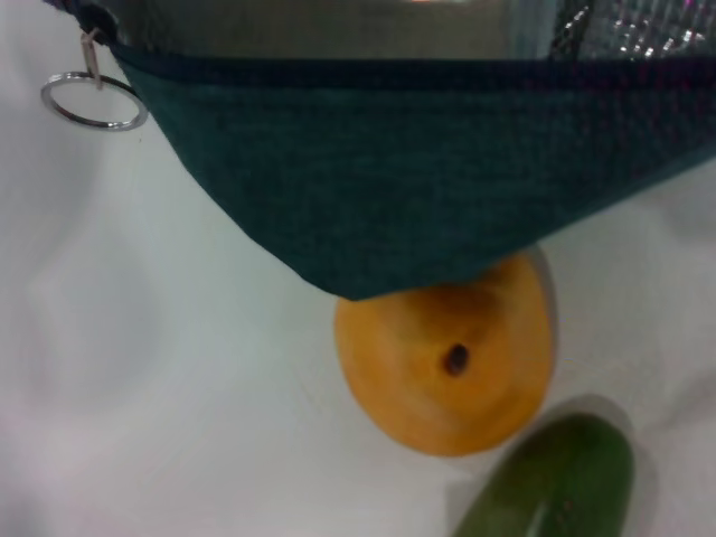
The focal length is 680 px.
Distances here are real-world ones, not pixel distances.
Distance, the spot at (446, 361) to the spot at (501, 300)? -> Around 25 millimetres.
Depth to the spot at (56, 479), please. -> Somewhere near 278 millimetres.
How far are the spot at (56, 479) and the spot at (595, 382) from each other? -> Somewhere around 216 millimetres.
Is the spot at (366, 270) in front of the spot at (595, 382), as seen from the camera? -> Yes.
Estimate the distance between the camera and the spot at (470, 219). -> Roughly 137 millimetres from the viewpoint.
The spot at (616, 288) from the spot at (366, 270), distance? -> About 140 millimetres.
Give me the difference in range between the spot at (616, 288) and the spot at (446, 361), the first being farther. -> Around 66 millimetres deeper.
Compute the depth of the spot at (501, 300) in camera coordinates. -> I'd say 196 millimetres.
